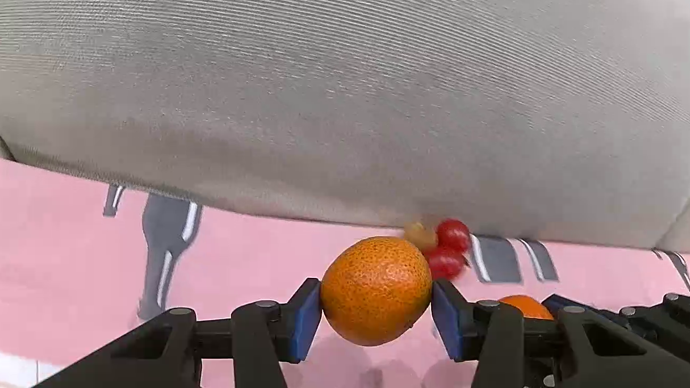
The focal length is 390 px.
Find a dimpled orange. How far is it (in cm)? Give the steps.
Location: (377, 288)
Endpoints: (330, 325), (421, 254)
Apparent size = sqrt((421 - 330)^2 + (325 - 254)^2) = 115 px
Physical size: about 4.3 cm
Depth = focal length * physical size / apparent size = 390 * 4.3 / 115 = 14.6 cm
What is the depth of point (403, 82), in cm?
24.6
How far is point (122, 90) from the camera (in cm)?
21.7
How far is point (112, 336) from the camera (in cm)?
17.8
